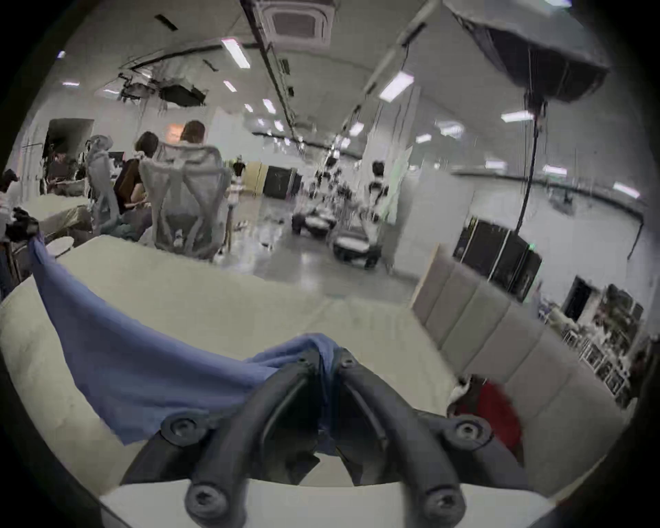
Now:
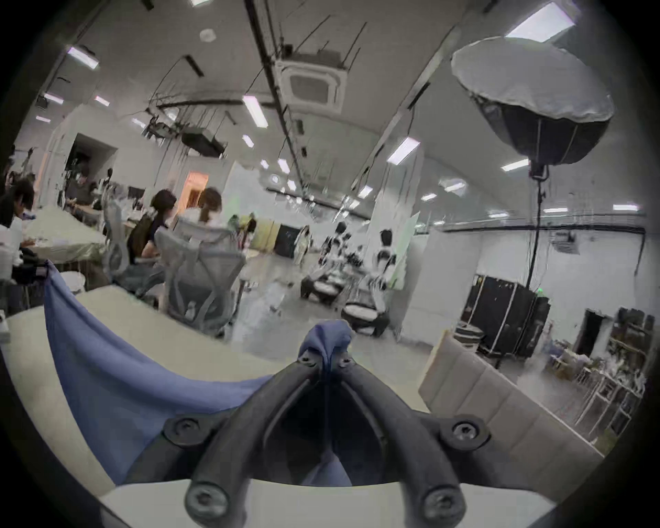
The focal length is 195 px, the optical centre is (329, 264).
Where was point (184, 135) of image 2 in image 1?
[161, 90]
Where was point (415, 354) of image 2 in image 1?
[408, 287]
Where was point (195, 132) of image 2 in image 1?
[172, 84]
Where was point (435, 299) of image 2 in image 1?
[427, 234]
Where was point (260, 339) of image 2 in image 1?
[252, 272]
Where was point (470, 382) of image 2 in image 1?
[466, 295]
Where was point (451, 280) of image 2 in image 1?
[443, 216]
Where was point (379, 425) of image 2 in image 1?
on the gripper
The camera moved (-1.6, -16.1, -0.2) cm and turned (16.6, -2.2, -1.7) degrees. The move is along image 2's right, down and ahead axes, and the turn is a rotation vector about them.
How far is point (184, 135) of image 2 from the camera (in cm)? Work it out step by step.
In image 1: (161, 90)
Lens distortion: too large to triangulate
Estimated depth: about 412.5 cm
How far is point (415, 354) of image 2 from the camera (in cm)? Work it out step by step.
In image 1: (408, 287)
Lens distortion: too large to triangulate
Estimated depth: about 240.0 cm
